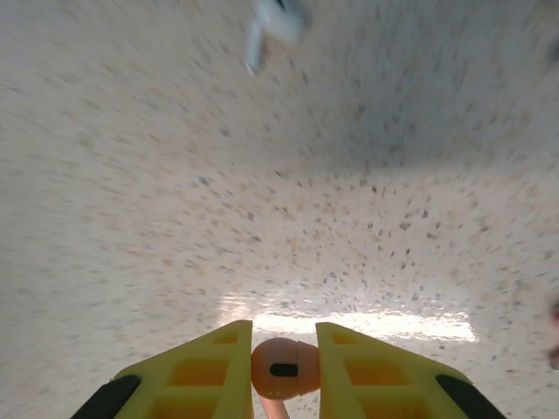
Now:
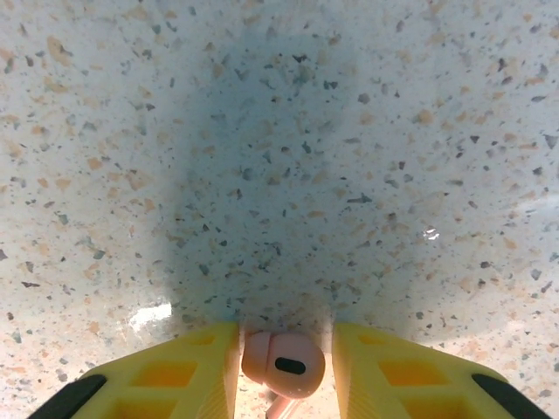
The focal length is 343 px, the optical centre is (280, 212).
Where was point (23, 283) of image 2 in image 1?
[429, 234]
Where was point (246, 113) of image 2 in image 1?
out of view
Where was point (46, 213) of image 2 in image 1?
[468, 198]
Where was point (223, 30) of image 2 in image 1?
out of view
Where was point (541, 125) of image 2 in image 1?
out of view
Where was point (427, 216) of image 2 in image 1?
out of view
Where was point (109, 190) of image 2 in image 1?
[514, 194]
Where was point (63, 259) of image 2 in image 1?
[462, 226]
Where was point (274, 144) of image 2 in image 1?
out of view
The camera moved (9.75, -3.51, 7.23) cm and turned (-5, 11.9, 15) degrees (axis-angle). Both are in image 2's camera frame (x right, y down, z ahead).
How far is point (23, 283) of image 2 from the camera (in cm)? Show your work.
In image 1: (429, 234)
Lens distortion: small
Without the rotation = (429, 234) rotated by (5, -11.9, -15) degrees = (348, 176)
Shift in x = 348 - 23 = 325 px
Pixels from centre = 348 - 280 = 68 px
Depth = (focal length · move right - pixels from centre · move ahead) / shift = (343 · 9.75 - 68 · 7.23) / 325 = (3344.25 - 491.64) / 325 = 2852.61 / 325 = 8.8 cm
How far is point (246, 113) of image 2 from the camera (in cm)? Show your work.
In image 1: out of view, so can't triangulate
Depth by eye ≈ 7.3 cm
